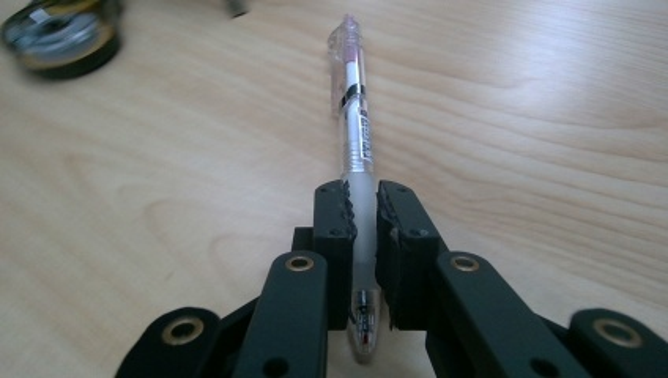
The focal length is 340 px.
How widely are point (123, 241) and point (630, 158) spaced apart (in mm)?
185

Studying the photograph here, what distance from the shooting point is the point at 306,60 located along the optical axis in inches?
6.41

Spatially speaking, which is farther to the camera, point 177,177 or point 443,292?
point 177,177

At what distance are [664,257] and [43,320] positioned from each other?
0.192 m

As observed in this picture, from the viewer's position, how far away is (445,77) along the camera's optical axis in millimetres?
153

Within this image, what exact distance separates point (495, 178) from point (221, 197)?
0.327 ft

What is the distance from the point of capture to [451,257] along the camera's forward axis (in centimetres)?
7.2

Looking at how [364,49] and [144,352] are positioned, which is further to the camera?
[364,49]

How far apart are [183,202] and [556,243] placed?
0.128 meters

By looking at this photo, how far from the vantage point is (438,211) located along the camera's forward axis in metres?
0.118

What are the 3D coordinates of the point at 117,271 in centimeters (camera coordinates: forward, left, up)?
(11.1, 7.0, -2.7)

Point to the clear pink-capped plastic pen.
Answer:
(353,118)

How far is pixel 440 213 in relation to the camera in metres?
0.117

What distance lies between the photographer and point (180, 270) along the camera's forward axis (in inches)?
4.33

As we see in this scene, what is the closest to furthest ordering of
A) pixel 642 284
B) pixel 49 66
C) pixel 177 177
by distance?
1. pixel 642 284
2. pixel 177 177
3. pixel 49 66

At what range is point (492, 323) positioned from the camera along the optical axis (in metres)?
0.054

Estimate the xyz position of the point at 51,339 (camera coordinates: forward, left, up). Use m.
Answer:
(0.100, 0.083, -0.045)

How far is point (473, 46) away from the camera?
0.537 ft
